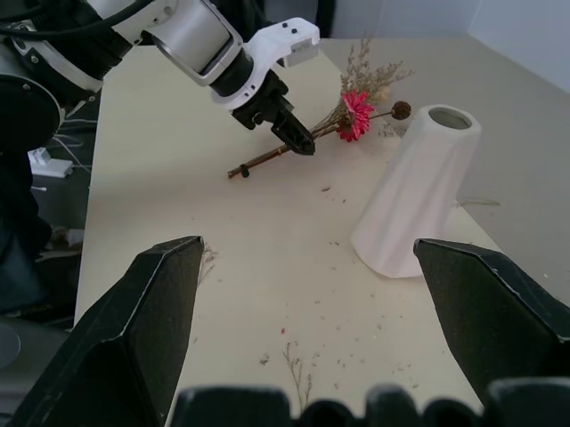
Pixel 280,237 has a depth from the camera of 34.3 cm.
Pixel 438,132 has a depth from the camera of 23.3 cm.
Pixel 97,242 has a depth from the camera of 31.9 cm.
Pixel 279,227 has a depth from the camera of 35.2 cm.
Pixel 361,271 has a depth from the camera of 32.2 cm.
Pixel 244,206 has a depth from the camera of 36.9 cm.
